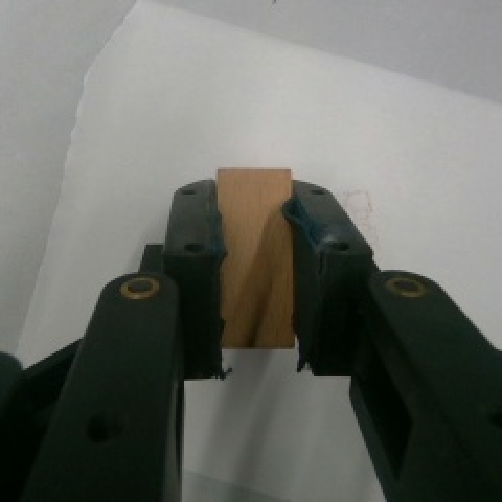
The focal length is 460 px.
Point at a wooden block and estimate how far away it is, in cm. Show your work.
Pixel: (252, 189)
Edge pixels: (254, 169), (257, 345)
Size in the image = √((257 − 254)² + (345 − 169)²) = 176 px
Physical size ≈ 3.8 cm
Distance from the camera = focal length × physical size ÷ size in the image = 460 × 3.8 ÷ 176 = 9.9 cm
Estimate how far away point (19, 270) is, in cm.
11.0
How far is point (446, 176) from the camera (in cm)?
11.5
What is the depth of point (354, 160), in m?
0.12
